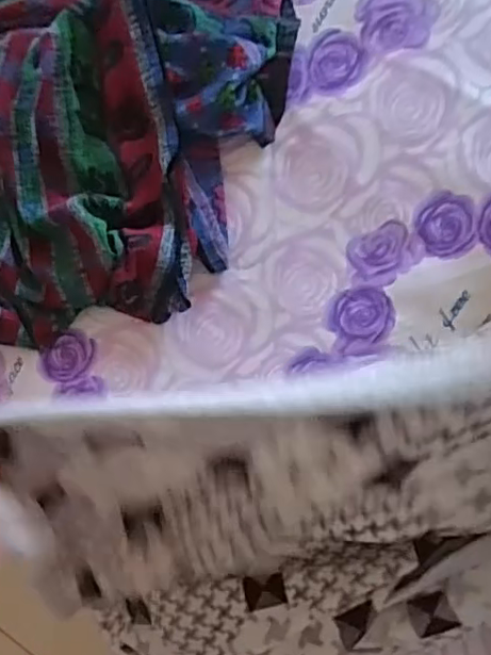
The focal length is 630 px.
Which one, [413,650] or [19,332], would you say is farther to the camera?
[19,332]

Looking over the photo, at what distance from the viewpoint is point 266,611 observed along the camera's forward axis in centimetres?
61.0

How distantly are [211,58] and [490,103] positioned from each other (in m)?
0.298

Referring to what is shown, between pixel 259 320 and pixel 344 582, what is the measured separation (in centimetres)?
29.7

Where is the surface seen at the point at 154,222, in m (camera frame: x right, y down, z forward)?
(-0.102, -0.114, 0.713)

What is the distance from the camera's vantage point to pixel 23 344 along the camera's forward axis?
0.711 m

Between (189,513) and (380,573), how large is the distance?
0.637 ft

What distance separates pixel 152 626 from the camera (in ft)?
2.152

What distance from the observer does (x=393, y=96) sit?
73.3 cm

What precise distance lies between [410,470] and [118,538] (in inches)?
10.97

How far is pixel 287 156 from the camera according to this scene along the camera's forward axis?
2.424 ft

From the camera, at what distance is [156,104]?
71.1 cm

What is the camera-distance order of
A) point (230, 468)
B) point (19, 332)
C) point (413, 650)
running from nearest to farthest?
point (230, 468), point (413, 650), point (19, 332)

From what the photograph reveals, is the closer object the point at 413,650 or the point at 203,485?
the point at 203,485

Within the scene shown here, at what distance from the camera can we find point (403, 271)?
718 mm

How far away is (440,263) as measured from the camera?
0.712 m

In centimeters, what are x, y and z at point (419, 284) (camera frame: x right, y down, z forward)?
(18.6, -4.3, 71.6)

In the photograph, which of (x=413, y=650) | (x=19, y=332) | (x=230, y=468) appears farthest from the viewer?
(x=19, y=332)

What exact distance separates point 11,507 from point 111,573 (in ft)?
0.906

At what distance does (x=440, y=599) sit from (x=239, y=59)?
0.580 m

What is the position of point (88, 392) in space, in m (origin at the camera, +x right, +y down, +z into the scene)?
(-0.184, 0.077, 0.722)

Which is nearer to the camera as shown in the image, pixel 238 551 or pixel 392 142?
pixel 238 551

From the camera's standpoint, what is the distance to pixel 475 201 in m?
0.714
